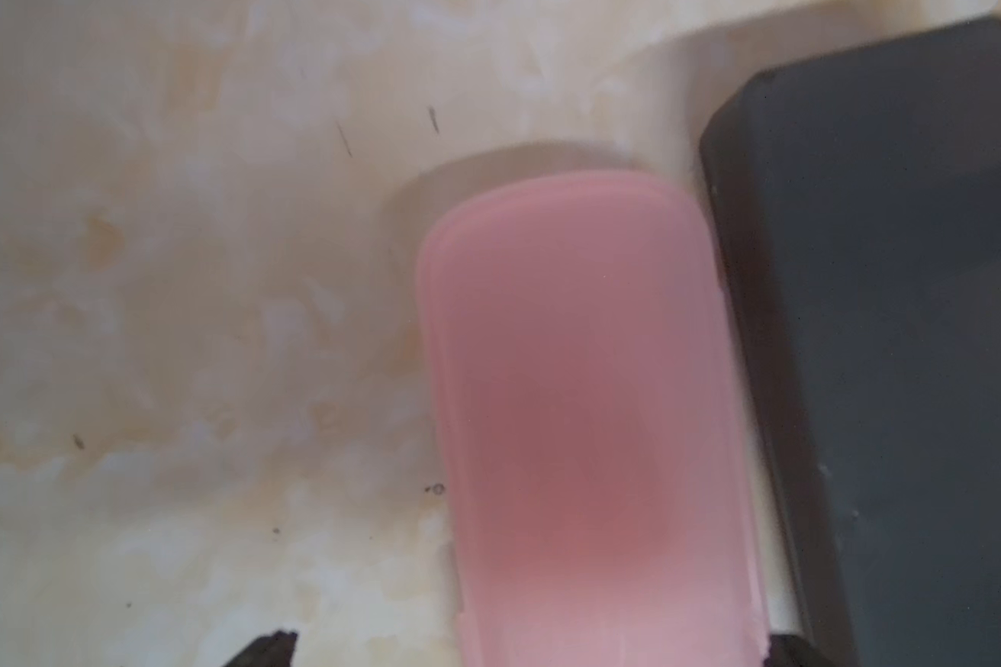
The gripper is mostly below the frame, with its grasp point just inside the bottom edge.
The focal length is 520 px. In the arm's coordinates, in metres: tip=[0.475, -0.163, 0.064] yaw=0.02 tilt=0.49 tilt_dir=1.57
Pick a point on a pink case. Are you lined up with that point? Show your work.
Pink case: pixel (615, 633)
Spot straight below the gripper: (521, 570)
Error right in the image ≈ 0.027 m
Error up in the image ≈ -0.017 m
Image right, in the arm's axes = (cos(yaw), sin(yaw)) = (cos(0.02), sin(0.02)) = (1.000, 0.020)
Image up, in the arm's axes = (-sin(yaw), cos(yaw)) = (-0.020, 1.000)
Move = error right * image right + error up * image up = 0.027 * (1.000, 0.020) + (-0.017) * (-0.020, 1.000) = (0.027, -0.016) m
Goal = tip + move = (0.475, -0.163) + (0.027, -0.016) = (0.502, -0.179) m
Length of the move = sqrt(0.027^2 + (-0.016)^2) = 0.031 m
Lined up (within 0.02 m)? 0.031 >= 0.02, so no
